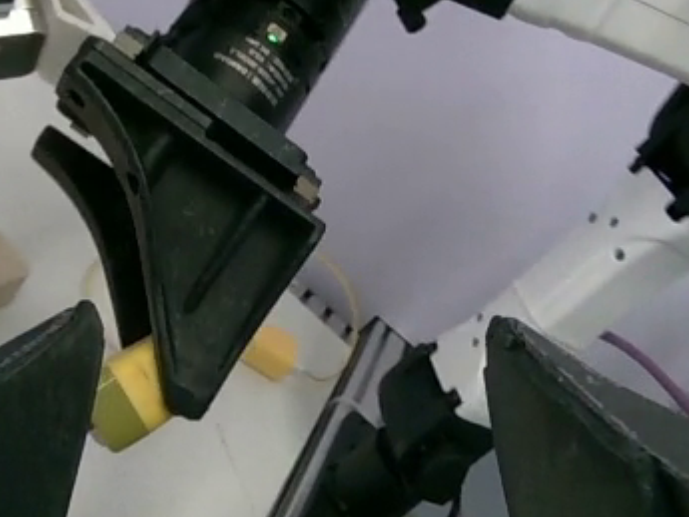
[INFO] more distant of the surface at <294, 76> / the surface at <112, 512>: the surface at <112, 512>
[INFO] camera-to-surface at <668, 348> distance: 0.84 m
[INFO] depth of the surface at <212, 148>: 0.26 m
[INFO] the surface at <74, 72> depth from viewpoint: 0.24 m
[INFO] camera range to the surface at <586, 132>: 0.76 m
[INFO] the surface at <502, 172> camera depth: 0.79 m
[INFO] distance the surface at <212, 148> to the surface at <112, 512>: 0.31 m
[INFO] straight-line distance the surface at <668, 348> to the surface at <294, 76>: 0.67 m
